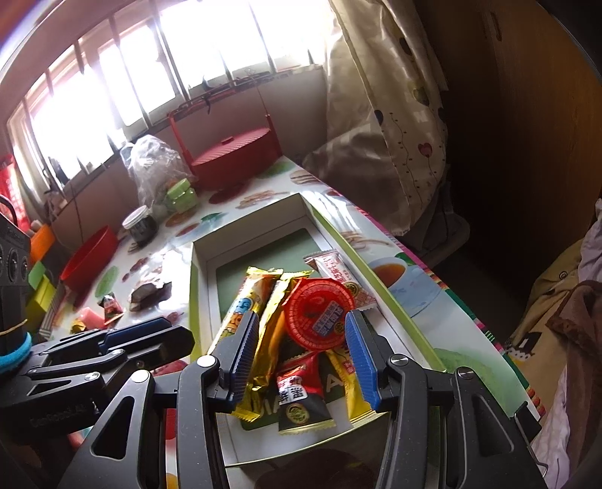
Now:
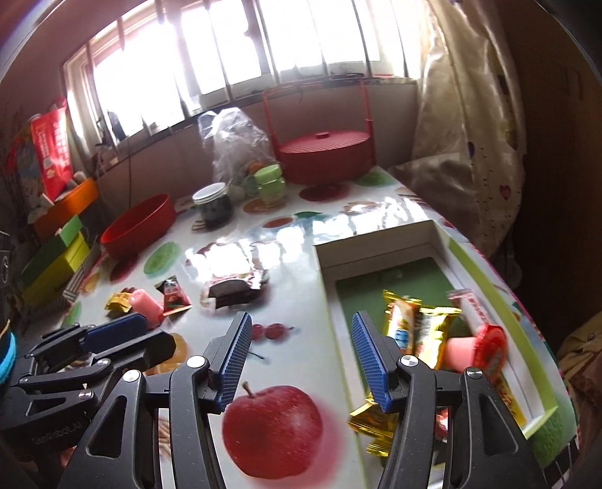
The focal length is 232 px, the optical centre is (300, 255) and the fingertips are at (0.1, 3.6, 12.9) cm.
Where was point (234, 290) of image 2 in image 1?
[149, 293]
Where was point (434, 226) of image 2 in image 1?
[302, 199]
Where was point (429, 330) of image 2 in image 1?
[271, 296]
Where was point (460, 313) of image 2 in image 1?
[310, 274]
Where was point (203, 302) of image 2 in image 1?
[131, 308]
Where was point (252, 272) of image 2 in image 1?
[159, 275]
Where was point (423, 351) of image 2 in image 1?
[264, 315]
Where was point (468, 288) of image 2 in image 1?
[334, 249]
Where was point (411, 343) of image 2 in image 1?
[257, 311]
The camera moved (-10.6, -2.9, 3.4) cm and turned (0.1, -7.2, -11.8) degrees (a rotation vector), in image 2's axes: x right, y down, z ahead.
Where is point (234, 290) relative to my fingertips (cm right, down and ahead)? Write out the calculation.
Same point in image 1: (149, 293)
Lens distortion: too large to triangulate
Depth ≈ 26.0 cm
Right of the camera ≈ -7.7 cm
Down from the camera ≈ 4.1 cm
Offset = (right, down, depth) − fingertips = (-7.7, 4.1, 26.0) − (0.1, 3.6, 12.9) = (-7.8, 0.5, 13.1) cm
Between the fingers? no
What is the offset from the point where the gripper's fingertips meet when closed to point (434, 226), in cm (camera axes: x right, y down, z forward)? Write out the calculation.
Same point in image 1: (302, 199)
Lens distortion: too large to triangulate
Depth ≈ 23.8 cm
Right of the camera ≈ 15.7 cm
Down from the camera ≈ -3.5 cm
Offset = (right, down, depth) − fingertips = (15.7, -3.5, 23.8) − (0.1, 3.6, 12.9) = (15.6, -7.1, 10.9) cm
Between the fingers? no
